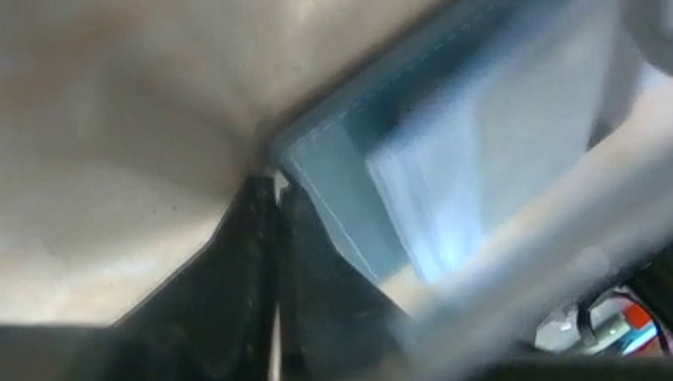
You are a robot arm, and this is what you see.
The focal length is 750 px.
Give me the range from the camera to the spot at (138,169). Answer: 12.0 cm
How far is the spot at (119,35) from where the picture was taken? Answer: 9.3 cm
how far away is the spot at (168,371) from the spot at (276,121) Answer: 9.5 cm
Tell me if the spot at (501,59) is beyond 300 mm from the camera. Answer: no
